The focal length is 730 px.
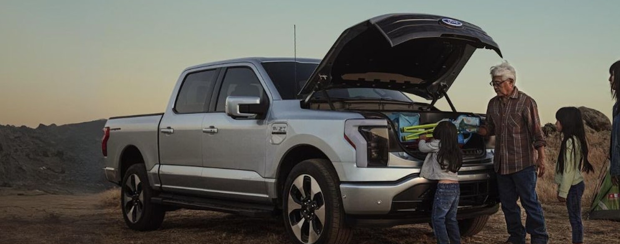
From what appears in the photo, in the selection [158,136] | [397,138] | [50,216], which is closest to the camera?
[397,138]

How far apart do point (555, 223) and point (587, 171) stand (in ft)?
10.7

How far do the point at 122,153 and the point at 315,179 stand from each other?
3.94 metres

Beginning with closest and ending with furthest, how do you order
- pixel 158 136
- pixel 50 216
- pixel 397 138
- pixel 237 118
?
pixel 397 138
pixel 237 118
pixel 158 136
pixel 50 216

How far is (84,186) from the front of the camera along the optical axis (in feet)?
125

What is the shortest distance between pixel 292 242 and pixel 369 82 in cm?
179

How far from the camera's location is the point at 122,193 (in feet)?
30.5

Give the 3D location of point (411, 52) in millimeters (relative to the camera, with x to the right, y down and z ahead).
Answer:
(1018, -695, 7289)

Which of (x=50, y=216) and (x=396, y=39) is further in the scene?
(x=50, y=216)

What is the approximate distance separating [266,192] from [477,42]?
247 cm

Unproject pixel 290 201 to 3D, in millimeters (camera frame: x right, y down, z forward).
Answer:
(-176, 730, 6664)

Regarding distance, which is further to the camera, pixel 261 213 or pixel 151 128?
pixel 151 128

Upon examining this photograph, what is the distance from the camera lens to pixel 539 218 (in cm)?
673

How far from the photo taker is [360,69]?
7.19m

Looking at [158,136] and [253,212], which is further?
[158,136]

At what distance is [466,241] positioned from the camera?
7.45 metres

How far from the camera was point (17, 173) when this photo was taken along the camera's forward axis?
130 feet

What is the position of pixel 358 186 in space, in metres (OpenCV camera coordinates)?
(0.40, 0.54, 6.05)

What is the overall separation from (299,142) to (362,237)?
1.61 meters

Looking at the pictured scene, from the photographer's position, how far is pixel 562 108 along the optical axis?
6.46 metres

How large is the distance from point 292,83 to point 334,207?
65.2 inches

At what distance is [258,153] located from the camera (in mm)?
7104

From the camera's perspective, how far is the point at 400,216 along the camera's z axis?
620 centimetres
